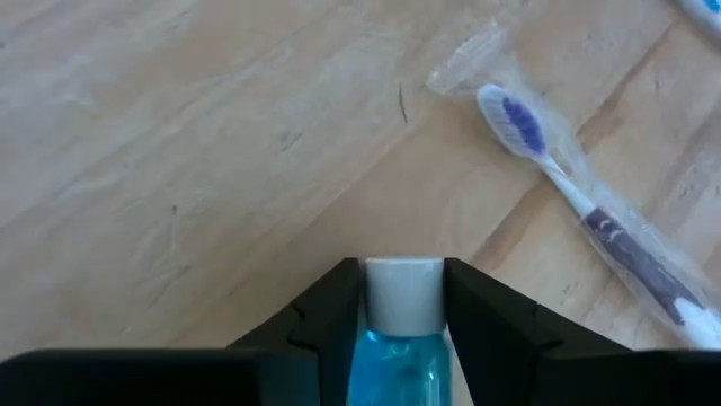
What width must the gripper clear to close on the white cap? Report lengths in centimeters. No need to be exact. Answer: 2
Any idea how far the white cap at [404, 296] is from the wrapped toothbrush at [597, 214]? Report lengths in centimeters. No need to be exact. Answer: 8
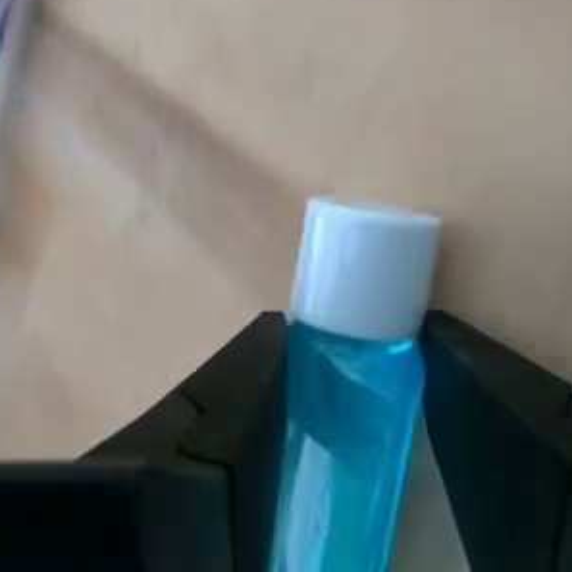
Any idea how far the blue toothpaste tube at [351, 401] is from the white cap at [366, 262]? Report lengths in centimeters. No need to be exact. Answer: 2
